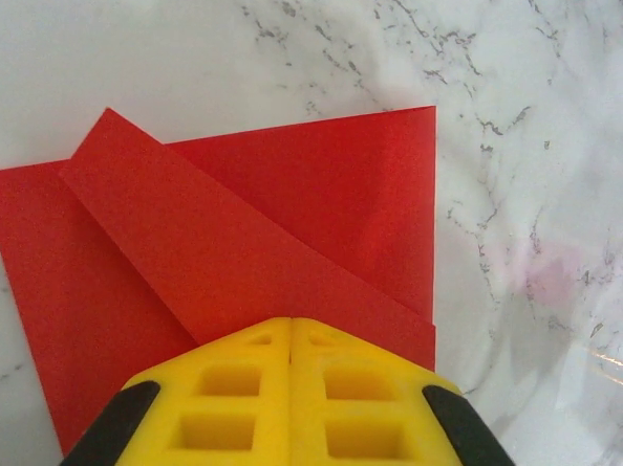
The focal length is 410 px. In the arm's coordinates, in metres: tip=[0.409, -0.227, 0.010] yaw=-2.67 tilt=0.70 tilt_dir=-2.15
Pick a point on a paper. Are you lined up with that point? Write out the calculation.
Paper: at (346, 183)
Spot straight below the gripper: (290, 340)
Offset right in the image ≈ 0.014 m
Offset up in the image ≈ 0.037 m
Image right, in the arm's axes = (cos(yaw), sin(yaw)) = (cos(-2.67), sin(-2.67)) = (-0.891, -0.454)
Image up, in the arm's axes = (-sin(yaw), cos(yaw)) = (0.454, -0.891)
Move = offset right × image right + offset up × image up = 0.014 × (-0.891, -0.454) + 0.037 × (0.454, -0.891) = (0.004, -0.039) m
New position = tip + move = (0.409, -0.227) + (0.004, -0.039) = (0.413, -0.266) m
Length of the move = √(0.004² + (-0.039)²) = 0.039 m
Lined up (within 0.02 m)? 0.039 ≥ 0.02, so no
